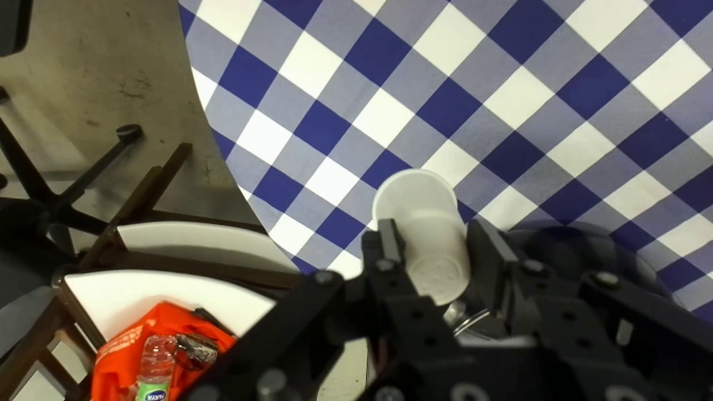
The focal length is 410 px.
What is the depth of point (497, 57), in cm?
34.7
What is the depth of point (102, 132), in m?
1.369
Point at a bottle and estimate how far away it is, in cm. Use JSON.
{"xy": [157, 357], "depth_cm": 89.4}
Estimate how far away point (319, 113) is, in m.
0.389
